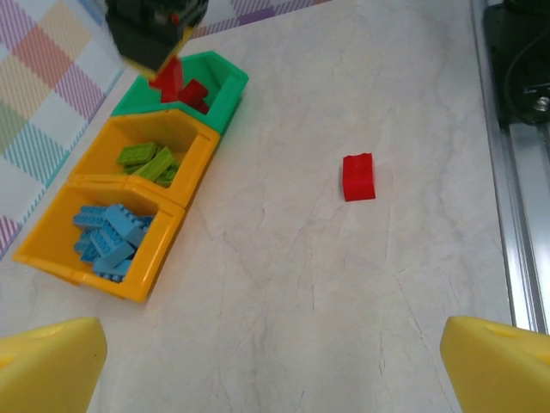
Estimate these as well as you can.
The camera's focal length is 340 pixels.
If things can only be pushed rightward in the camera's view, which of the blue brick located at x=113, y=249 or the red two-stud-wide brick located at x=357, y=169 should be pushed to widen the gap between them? the red two-stud-wide brick
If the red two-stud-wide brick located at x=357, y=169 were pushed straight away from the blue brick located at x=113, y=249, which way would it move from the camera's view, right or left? right
